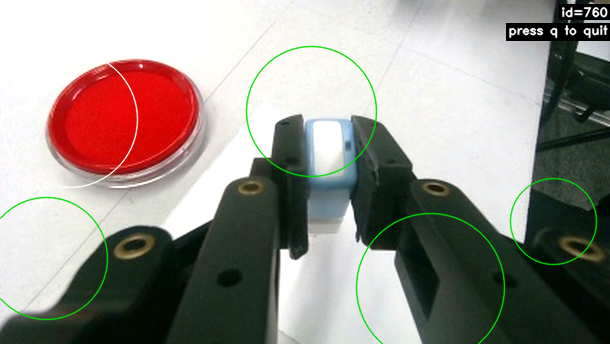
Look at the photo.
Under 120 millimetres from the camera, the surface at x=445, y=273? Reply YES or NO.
YES
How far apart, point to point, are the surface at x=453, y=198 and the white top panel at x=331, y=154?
40 millimetres
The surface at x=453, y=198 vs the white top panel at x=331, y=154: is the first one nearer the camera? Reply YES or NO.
YES
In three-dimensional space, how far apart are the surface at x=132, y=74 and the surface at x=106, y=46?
55 millimetres
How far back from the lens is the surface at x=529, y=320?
46 millimetres
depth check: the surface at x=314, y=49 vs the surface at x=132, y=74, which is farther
The surface at x=314, y=49
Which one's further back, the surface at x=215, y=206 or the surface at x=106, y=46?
The surface at x=106, y=46
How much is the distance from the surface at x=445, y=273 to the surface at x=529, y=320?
16 millimetres
